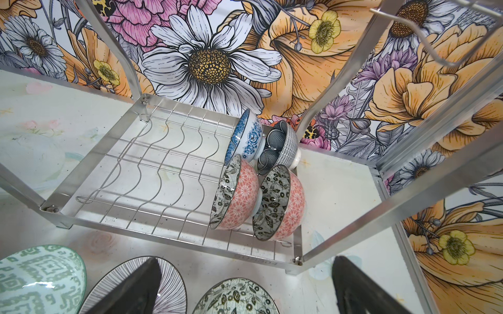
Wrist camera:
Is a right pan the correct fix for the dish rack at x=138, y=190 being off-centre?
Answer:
no
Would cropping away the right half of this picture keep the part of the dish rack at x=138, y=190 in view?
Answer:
yes
